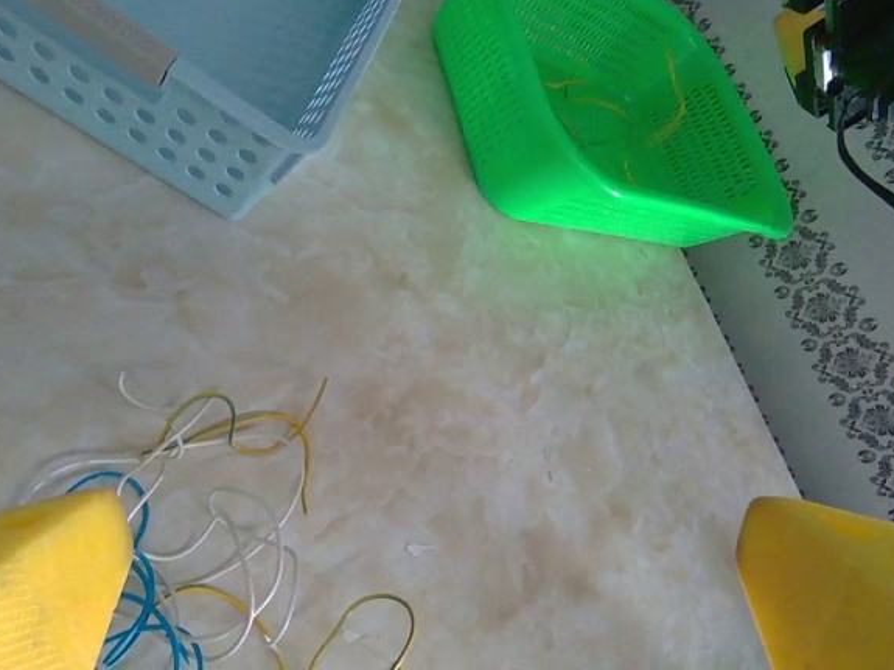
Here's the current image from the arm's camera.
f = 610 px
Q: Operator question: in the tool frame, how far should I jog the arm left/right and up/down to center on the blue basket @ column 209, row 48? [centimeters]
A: left 12.9, then up 4.9
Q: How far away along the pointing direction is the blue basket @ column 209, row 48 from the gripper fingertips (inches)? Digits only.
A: 12.1
